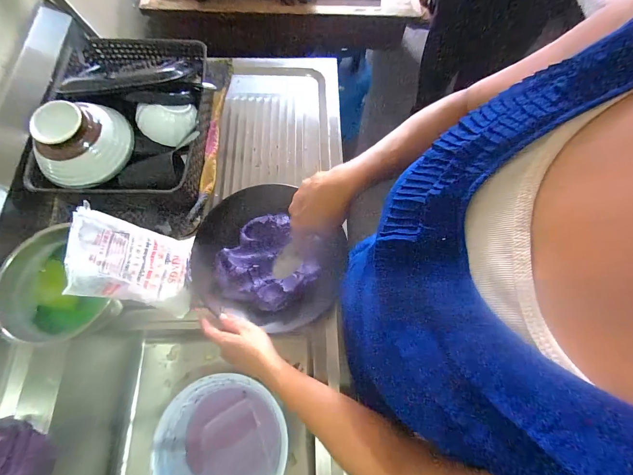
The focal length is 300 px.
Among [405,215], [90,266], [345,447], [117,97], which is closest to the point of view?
[405,215]

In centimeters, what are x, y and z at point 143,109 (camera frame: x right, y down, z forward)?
(-29.4, -21.7, 51.2)

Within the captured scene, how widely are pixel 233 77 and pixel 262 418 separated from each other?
744 millimetres

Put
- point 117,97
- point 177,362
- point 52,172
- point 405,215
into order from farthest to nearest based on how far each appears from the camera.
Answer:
point 177,362
point 117,97
point 52,172
point 405,215

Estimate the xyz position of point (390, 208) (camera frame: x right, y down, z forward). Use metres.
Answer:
(0.065, -0.026, 0.265)

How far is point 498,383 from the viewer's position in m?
0.171

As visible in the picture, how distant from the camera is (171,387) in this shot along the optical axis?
68.7 centimetres

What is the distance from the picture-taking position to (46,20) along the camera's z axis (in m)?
0.603

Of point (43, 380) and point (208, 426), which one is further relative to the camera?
point (208, 426)

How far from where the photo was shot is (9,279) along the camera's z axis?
46.2 centimetres

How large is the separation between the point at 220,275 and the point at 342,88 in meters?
0.969

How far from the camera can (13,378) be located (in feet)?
1.640

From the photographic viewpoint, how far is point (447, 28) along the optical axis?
39.89 inches

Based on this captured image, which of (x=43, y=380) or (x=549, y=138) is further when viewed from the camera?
(x=43, y=380)

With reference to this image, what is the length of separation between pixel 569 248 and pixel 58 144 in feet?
2.058

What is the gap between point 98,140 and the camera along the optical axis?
506 mm

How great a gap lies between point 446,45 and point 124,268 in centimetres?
121.9

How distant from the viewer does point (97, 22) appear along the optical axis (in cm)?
98.0

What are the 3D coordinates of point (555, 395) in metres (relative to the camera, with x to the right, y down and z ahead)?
(0.118, 0.078, 0.149)

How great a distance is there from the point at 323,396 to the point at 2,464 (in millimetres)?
443

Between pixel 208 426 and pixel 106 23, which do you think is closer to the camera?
pixel 208 426

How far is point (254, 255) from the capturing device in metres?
0.535
